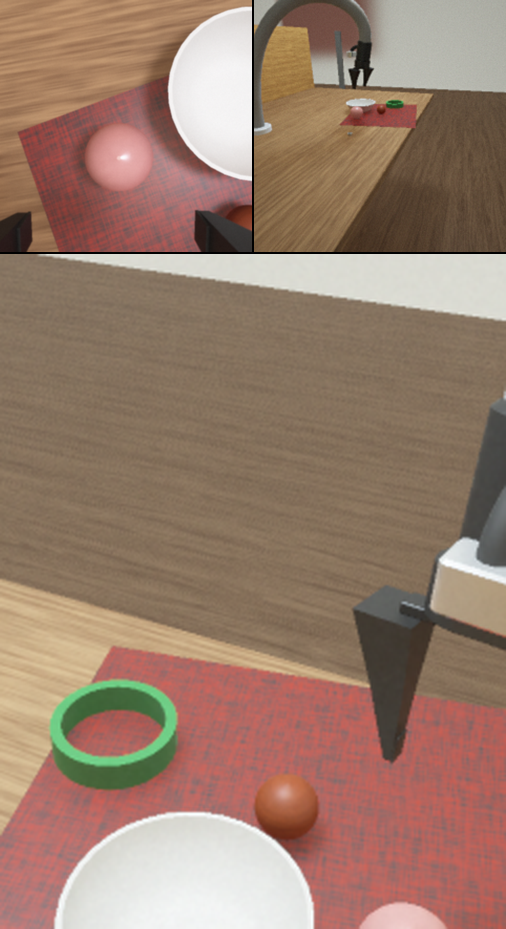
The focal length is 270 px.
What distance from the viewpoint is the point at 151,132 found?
0.858 ft

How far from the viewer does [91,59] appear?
266 mm

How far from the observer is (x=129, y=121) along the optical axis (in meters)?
0.26

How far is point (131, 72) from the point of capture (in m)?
0.27

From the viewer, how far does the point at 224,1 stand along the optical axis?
27.3 centimetres

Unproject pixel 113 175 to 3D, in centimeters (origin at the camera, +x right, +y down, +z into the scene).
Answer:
(-0.9, 3.7, 20.5)

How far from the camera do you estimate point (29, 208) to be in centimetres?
25.4

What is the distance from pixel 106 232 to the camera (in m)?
0.25

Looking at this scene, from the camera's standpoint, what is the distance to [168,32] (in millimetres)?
270

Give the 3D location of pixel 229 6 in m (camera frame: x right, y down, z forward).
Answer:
(0.101, -0.117, 0.273)

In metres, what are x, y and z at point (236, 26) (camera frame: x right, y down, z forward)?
(0.095, -0.085, 0.241)

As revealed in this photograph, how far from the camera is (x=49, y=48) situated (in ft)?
0.87
